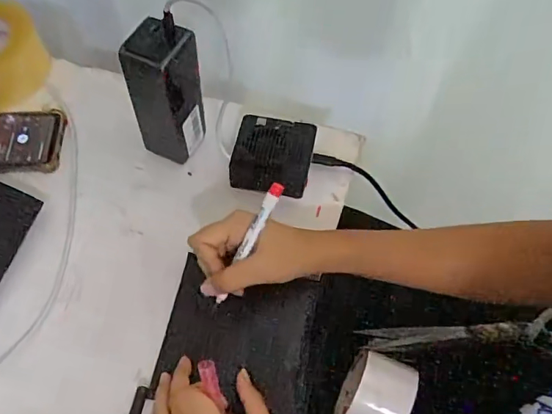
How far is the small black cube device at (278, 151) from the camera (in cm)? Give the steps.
Edge pixels: (233, 149), (311, 162)
True size ≈ 8.0 cm
Apparent size = √((311 - 233)² + (162 - 149)²) = 79 px
Focal length ≈ 470 px
Distance = focal length · true size / apparent size = 470 · 8.0 / 79 = 47.6 cm
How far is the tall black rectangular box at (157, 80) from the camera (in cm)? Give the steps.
Edge pixels: (154, 17), (173, 162)
True size ≈ 13.7 cm
Apparent size = √((173 - 154)² + (162 - 17)²) = 146 px
Distance = focal length · true size / apparent size = 470 · 13.7 / 146 = 44.1 cm
